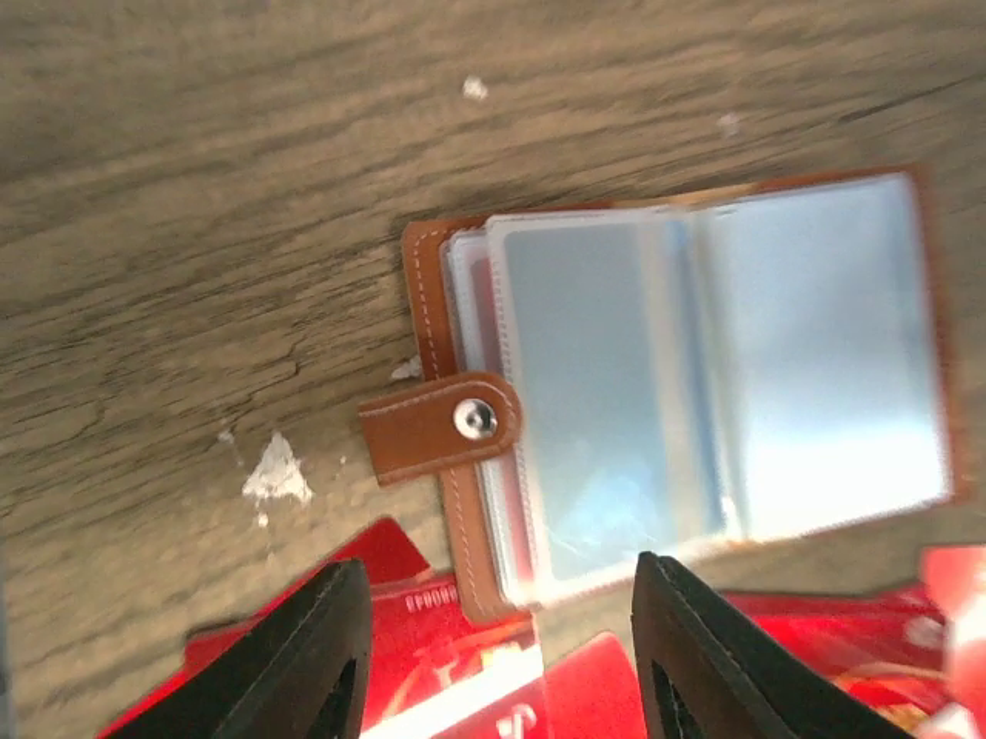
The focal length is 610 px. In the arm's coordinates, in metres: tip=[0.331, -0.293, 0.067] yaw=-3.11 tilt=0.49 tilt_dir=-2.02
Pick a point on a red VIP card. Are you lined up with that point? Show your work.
Red VIP card: at (450, 678)
Going straight down, the gripper lands at: (446, 511)
Error right in the picture ≈ 0.001 m
Error up in the picture ≈ -0.045 m
Picture right, in the arm's axes = (cos(yaw), sin(yaw)) = (cos(-3.11), sin(-3.11)) = (-1.000, -0.032)
Picture up, in the arm's axes = (-sin(yaw), cos(yaw)) = (0.032, -1.000)
Move = error right × picture right + error up × picture up = 0.001 × (-1.000, -0.032) + (-0.045) × (0.032, -1.000) = (-0.002, 0.045) m
New position = tip + move = (0.331, -0.293) + (-0.002, 0.045) = (0.329, -0.248) m
Distance to move = √((-0.002)² + 0.045²) = 0.045 m
Lined up (within 0.02 m)? 0.045 ≥ 0.02, so no
